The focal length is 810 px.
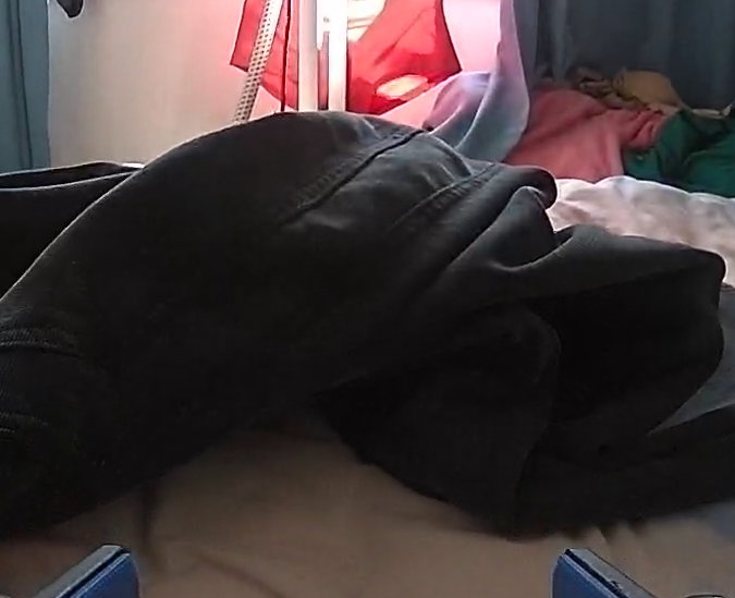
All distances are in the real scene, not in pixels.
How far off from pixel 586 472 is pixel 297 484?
0.392 ft

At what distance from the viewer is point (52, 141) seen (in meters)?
1.770

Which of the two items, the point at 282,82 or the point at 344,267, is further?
the point at 282,82

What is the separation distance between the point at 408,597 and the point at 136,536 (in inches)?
4.09

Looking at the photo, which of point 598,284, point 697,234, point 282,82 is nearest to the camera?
point 598,284

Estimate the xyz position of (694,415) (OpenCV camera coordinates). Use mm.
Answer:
(148, 51, 345)

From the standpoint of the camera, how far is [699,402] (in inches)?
14.12

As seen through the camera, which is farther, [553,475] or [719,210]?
[719,210]

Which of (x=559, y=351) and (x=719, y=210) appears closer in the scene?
(x=559, y=351)

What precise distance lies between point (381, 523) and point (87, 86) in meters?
1.677

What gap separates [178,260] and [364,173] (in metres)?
0.094

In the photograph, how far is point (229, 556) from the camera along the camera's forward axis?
0.927 ft

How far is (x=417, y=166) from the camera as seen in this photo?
35.9 centimetres

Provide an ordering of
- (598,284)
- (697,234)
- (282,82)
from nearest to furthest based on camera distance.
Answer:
1. (598,284)
2. (697,234)
3. (282,82)

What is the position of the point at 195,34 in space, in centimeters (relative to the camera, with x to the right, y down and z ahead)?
(-38.0, -59.6, 172.7)

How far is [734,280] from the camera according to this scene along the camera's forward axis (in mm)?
609

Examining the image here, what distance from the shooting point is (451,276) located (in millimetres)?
320

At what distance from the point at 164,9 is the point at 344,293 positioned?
159.9 centimetres

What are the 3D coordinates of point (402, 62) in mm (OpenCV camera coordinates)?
(64, -428, 1430)

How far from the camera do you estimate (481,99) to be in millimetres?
1486

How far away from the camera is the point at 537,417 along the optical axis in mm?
327

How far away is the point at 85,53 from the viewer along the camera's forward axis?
1.720 metres

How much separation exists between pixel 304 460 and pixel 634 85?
4.893 ft
